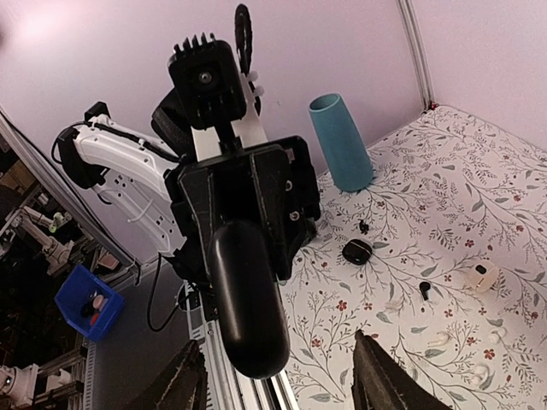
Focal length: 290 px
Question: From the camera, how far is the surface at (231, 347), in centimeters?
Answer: 10.0

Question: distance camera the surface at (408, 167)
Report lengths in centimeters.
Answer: 62.3

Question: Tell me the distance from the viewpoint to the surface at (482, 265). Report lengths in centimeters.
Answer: 36.9

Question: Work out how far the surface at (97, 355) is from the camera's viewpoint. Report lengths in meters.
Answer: 0.605

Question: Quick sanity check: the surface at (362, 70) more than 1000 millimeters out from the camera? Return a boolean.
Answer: False

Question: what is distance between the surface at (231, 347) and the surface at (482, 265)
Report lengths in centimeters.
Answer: 43.6

